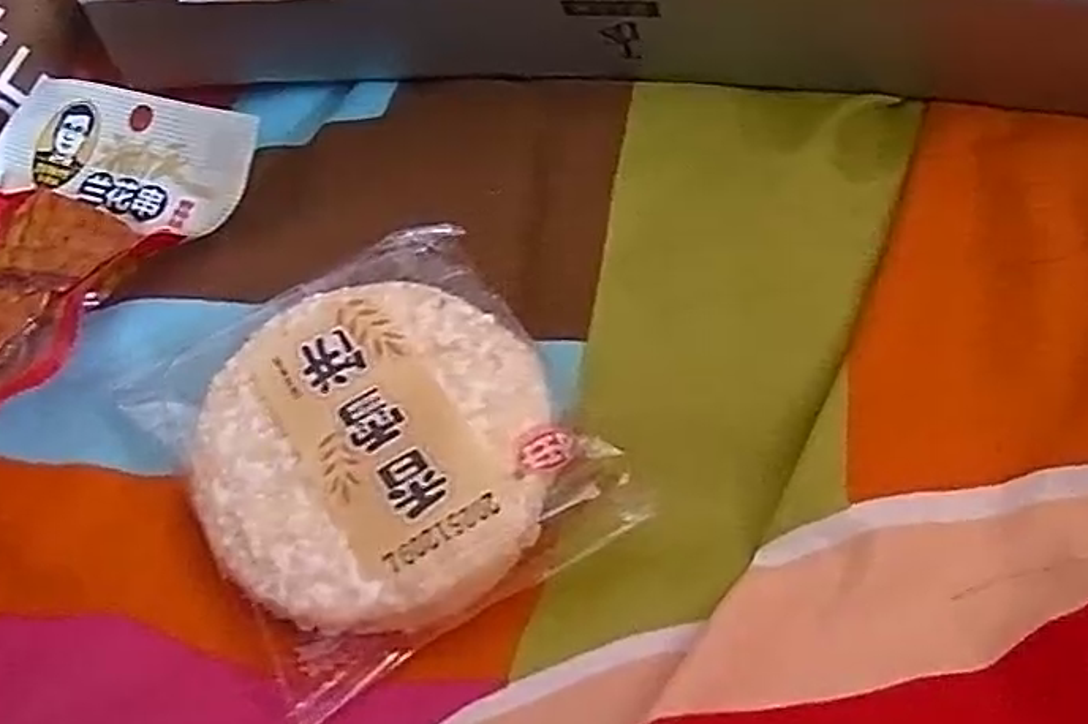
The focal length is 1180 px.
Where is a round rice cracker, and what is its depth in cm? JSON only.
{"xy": [261, 506], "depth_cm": 22.3}
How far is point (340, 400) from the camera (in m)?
0.228
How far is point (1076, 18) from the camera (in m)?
0.215
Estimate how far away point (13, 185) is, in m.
0.289
